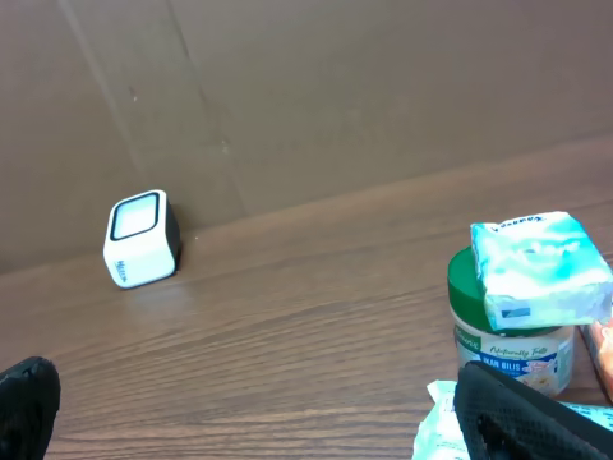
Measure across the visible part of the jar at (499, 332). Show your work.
Real span ≈ 8.6 cm
Edge pixels: (449, 294), (567, 385)
Apparent span = √((567 - 449)² + (385 - 294)²) = 149 px
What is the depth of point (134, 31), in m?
0.552
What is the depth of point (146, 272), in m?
0.550
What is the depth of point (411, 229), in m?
0.470
